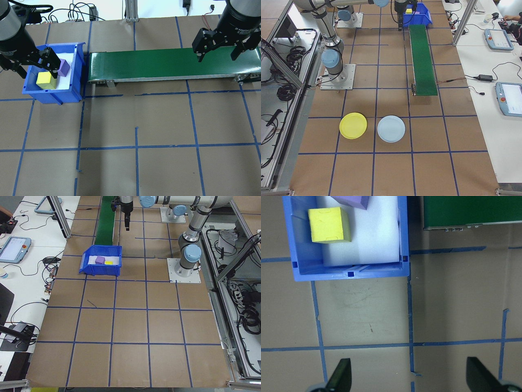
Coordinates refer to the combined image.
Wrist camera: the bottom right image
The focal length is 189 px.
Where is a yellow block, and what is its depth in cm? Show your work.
Pixel: (329, 224)
Edges: (310, 227), (348, 223)
Apparent span = sqrt((348 - 310)^2 + (227 - 223)^2) = 38 px
Real span: about 7.7 cm
Distance from the camera = focal length * real span / apparent span = 189 * 7.7 / 38 = 38.3 cm
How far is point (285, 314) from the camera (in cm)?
49.3
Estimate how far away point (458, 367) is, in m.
0.514
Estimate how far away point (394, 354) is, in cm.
51.0
